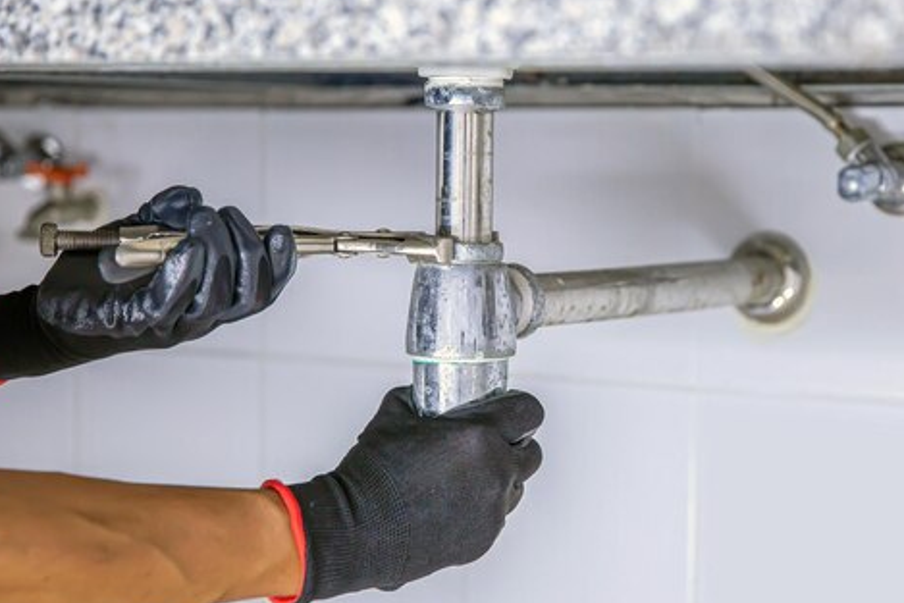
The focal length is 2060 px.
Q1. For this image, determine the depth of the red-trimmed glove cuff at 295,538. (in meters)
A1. Roughly 1.12 m.

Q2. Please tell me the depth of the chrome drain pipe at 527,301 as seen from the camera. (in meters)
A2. Roughly 1.09 m.

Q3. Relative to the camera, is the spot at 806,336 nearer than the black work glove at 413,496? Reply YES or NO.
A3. NO.

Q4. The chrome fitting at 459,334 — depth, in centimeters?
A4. Roughly 106 cm.

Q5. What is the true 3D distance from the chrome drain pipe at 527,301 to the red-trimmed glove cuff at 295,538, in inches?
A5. Roughly 7 in.

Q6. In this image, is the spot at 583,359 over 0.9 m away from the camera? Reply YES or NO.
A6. YES.

